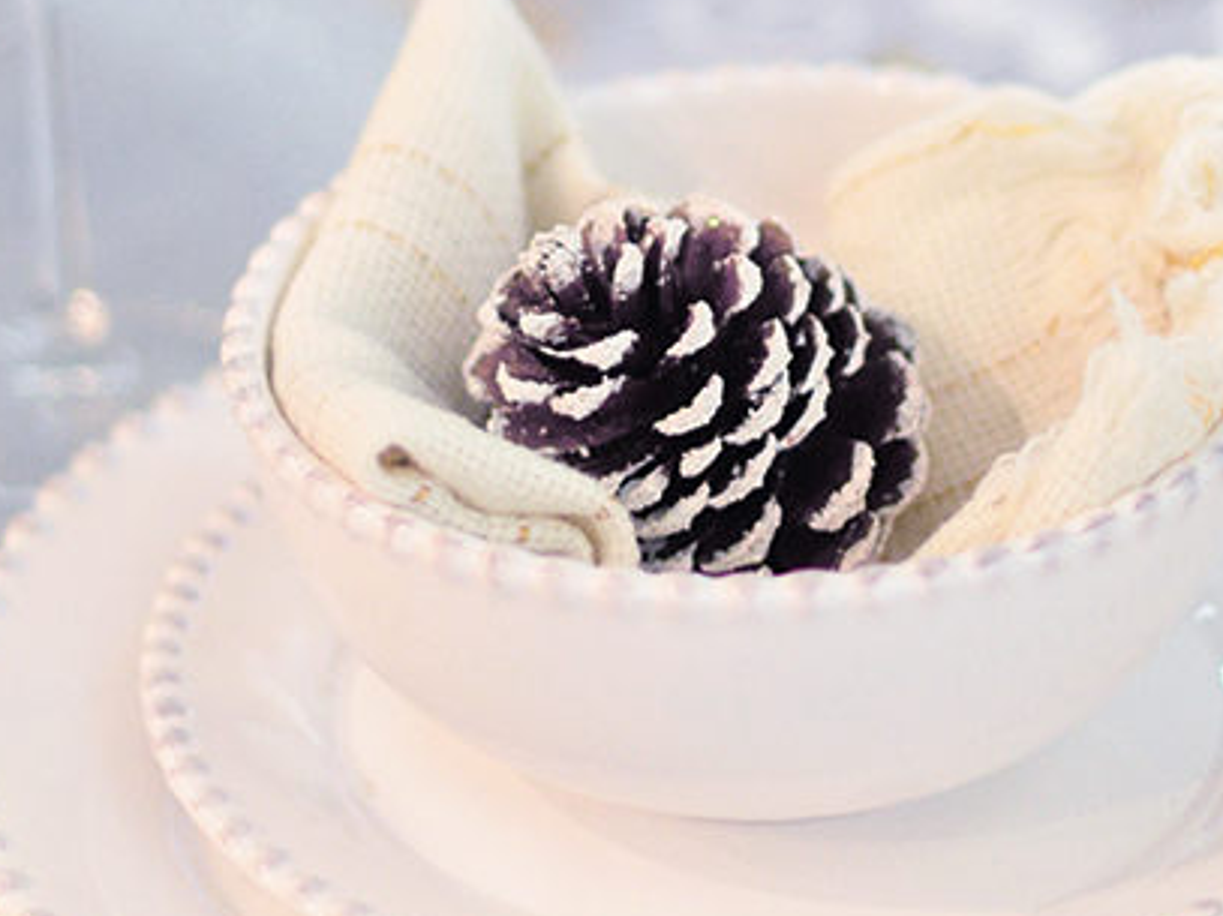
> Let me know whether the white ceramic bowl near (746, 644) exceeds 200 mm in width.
Nope
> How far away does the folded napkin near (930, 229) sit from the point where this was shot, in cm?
79.5 cm
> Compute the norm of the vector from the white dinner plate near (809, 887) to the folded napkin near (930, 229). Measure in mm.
128 mm
